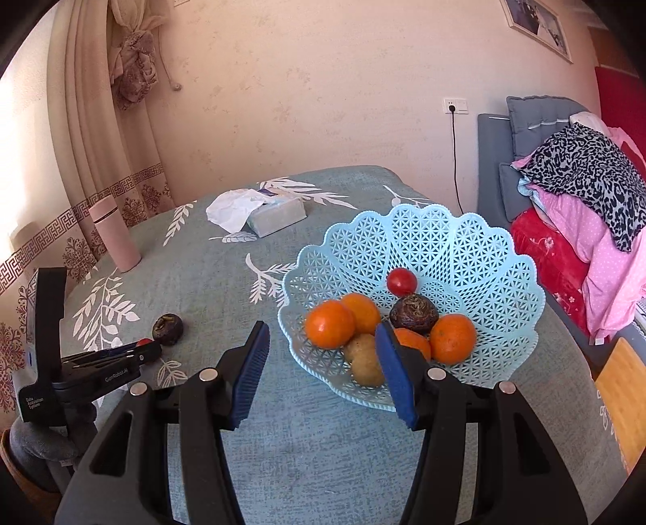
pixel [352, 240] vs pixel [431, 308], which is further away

pixel [352, 240]

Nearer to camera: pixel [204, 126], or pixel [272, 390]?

pixel [272, 390]

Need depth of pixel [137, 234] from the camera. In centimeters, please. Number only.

52.7

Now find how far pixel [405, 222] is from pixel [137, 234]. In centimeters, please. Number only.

63.9

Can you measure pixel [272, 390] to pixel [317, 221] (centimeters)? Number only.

28.0

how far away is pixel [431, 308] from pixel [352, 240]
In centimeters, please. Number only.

11.3

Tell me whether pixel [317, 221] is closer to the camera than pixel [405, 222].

no

